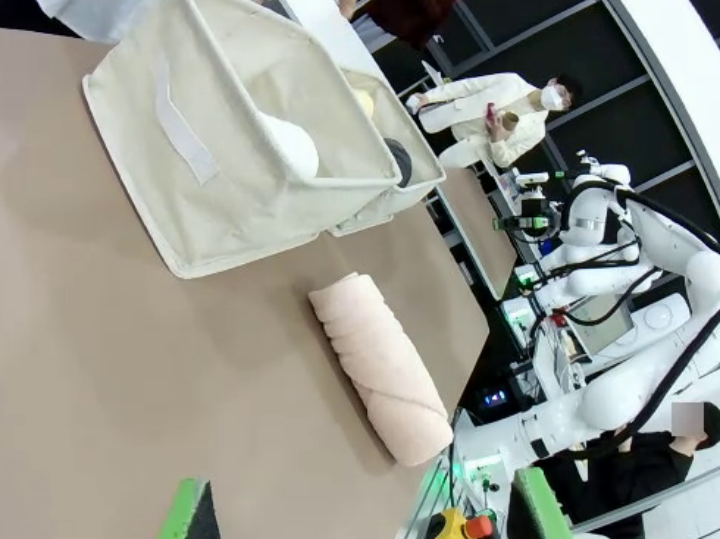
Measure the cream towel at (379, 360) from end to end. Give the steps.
Real size ~ 20.8 cm
Edge pixels: (339, 281), (430, 457)
Apparent size = sqrt((430 - 339)**2 + (457 - 281)**2) = 198 px
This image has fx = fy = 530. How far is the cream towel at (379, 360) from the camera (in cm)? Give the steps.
Depth = focal length * real size / apparent size = 530 * 20.8 / 198 = 55.7 cm
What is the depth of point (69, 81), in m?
0.38
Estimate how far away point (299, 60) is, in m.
0.58
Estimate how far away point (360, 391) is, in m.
0.56
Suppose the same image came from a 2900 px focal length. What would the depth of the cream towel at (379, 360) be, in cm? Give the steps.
Depth = focal length * real size / apparent size = 2900 * 20.8 / 198 = 304.6 cm
